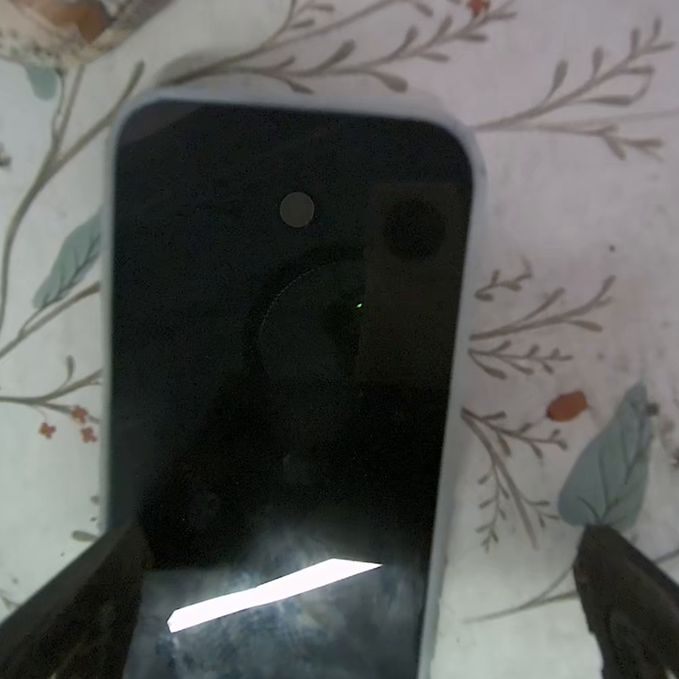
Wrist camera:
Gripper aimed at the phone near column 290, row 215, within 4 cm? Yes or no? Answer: no
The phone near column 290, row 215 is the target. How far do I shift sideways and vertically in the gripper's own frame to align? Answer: 1.5 cm left, 6.1 cm up
